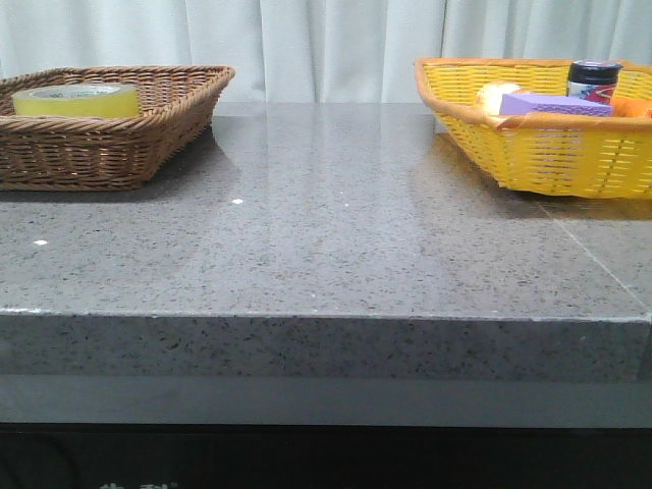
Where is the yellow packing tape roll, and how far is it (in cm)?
(71, 100), 52.6 cm
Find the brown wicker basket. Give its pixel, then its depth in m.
(38, 153), 0.381 m
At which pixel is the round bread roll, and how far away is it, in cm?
(489, 98), 58.7 cm
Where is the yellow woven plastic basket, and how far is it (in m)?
(579, 156), 0.341 m
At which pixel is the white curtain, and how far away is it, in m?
(276, 51), 0.798 m
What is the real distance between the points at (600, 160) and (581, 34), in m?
0.591
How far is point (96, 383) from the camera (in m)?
0.292
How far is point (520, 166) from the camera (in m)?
0.353
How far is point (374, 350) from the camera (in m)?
0.257
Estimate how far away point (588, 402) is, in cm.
29.3
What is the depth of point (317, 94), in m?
0.840
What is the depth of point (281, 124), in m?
0.847
